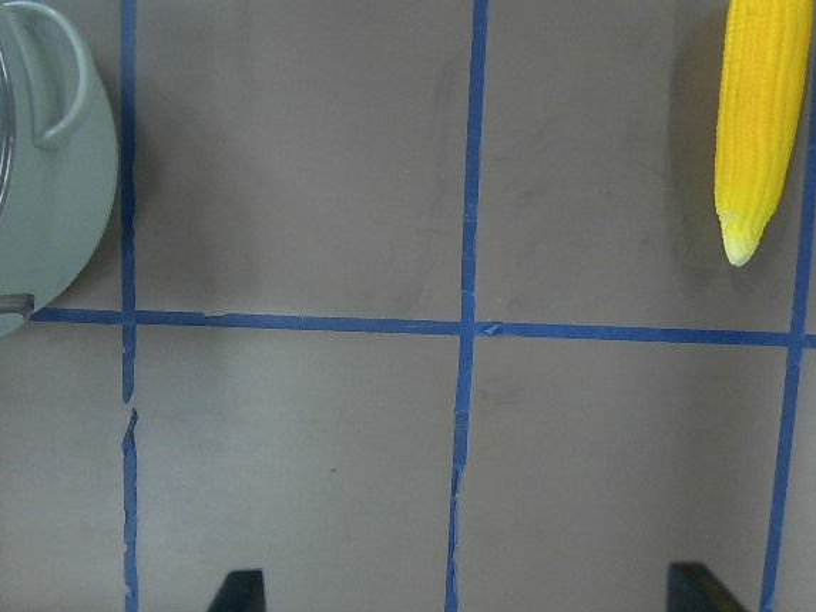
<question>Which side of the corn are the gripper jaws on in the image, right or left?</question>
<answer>Left.</answer>
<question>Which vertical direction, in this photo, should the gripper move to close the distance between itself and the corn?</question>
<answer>Up.</answer>
